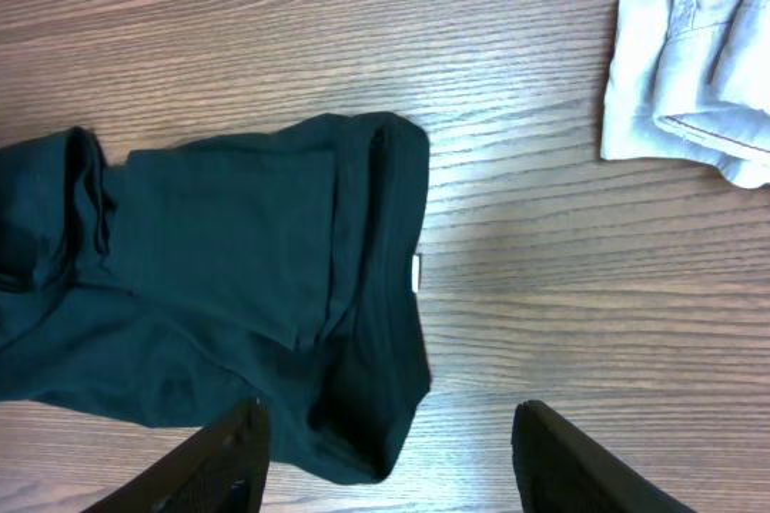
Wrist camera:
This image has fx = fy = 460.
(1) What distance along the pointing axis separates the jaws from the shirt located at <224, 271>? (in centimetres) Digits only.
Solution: 20.4
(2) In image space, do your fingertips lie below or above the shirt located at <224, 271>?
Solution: below
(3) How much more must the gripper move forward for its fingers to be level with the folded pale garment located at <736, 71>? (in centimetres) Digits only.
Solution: 13.7
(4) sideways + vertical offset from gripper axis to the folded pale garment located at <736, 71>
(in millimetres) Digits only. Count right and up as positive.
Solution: 146, 61
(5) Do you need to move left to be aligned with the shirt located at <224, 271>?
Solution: yes
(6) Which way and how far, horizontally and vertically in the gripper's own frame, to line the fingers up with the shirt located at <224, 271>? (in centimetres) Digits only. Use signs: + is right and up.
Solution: -11.2, -6.8
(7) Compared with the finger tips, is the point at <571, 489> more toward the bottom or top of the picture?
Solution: bottom
